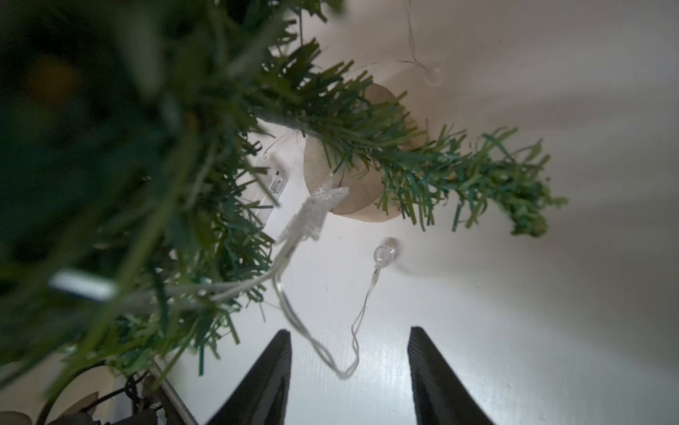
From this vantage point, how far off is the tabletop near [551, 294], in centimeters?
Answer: 14 cm.
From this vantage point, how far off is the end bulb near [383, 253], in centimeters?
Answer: 20 cm.
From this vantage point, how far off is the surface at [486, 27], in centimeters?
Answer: 18 cm.
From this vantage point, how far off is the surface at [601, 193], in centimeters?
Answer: 13 cm.
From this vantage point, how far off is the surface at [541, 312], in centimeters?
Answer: 14 cm.
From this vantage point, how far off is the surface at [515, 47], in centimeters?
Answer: 17 cm.
